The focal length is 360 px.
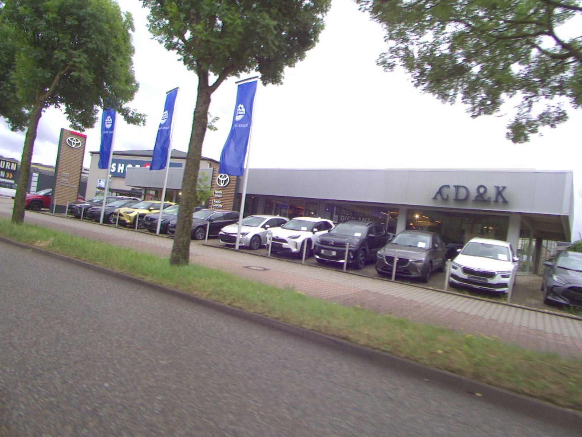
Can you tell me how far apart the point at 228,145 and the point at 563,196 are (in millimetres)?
13008

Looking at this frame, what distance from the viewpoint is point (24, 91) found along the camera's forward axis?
603 inches

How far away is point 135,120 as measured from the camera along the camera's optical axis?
12.6 m

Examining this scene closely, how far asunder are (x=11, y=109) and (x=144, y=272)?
15.2 m

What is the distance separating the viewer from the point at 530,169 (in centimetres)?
1293

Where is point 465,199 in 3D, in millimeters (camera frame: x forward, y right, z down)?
(14119, 7064, -757)

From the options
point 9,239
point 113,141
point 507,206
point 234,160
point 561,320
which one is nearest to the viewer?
point 561,320

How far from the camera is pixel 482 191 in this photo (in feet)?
45.1

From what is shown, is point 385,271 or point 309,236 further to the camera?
point 309,236

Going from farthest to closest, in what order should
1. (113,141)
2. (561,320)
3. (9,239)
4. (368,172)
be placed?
(113,141)
(368,172)
(9,239)
(561,320)

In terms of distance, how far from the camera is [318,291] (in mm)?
8075

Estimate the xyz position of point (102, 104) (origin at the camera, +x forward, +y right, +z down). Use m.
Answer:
(12.98, -6.52, -3.79)

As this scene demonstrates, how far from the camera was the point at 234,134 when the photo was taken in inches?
612

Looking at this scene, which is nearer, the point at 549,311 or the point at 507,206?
the point at 549,311

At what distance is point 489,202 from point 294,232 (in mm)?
7728

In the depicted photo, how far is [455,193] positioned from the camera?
14.4 metres

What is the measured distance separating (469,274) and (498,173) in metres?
5.59

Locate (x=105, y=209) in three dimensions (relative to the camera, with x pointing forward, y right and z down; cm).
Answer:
(2074, -1031, -47)

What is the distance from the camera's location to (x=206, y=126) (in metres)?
7.72

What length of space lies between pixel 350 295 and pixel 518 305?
4.88 m

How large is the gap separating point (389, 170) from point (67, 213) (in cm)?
1904

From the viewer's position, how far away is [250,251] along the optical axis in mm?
15253

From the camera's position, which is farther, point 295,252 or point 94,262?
point 295,252
